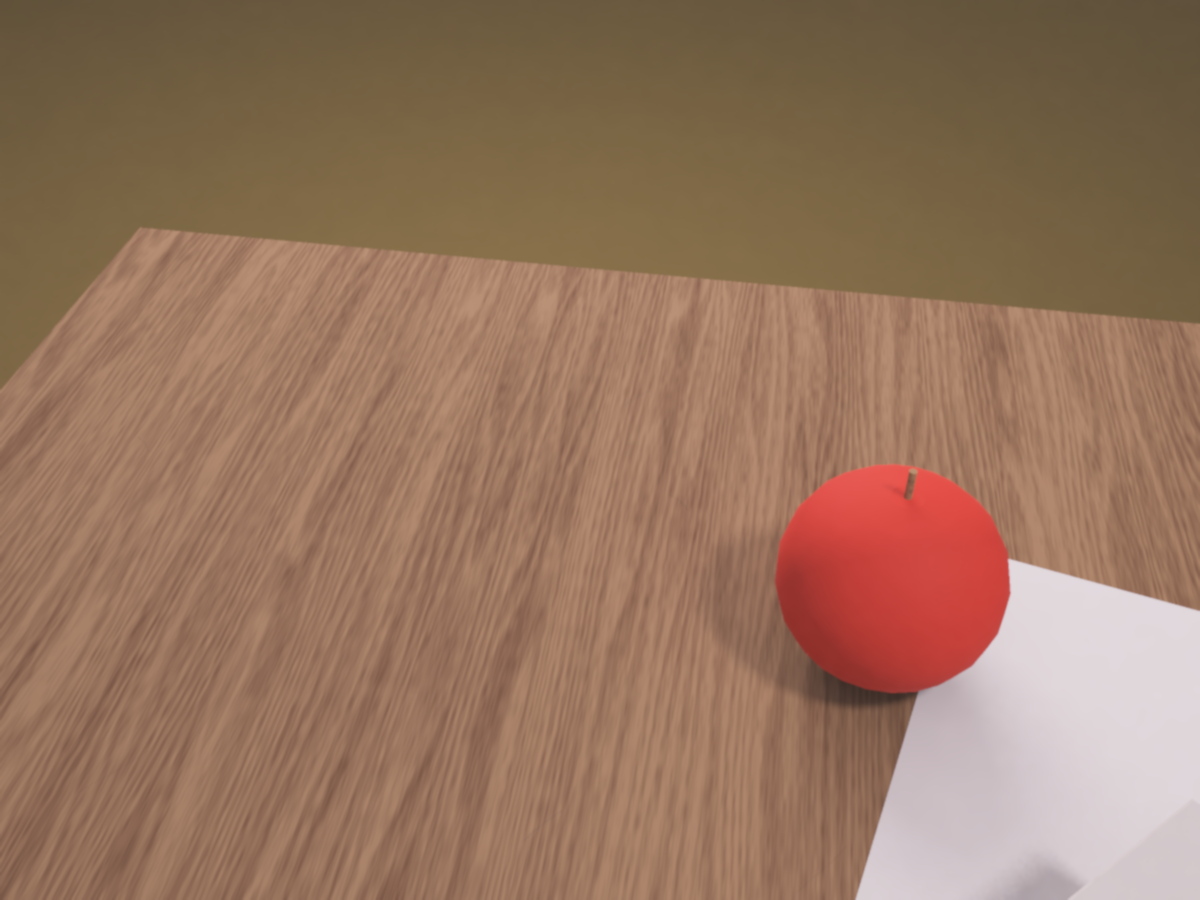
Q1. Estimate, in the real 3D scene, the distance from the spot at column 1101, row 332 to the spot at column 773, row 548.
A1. 21.5 cm

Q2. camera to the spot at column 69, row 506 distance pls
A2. 48.7 cm from the camera.

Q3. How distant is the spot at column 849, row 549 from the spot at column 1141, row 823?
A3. About 11.6 cm.

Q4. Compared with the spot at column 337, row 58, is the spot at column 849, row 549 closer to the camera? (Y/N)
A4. Y

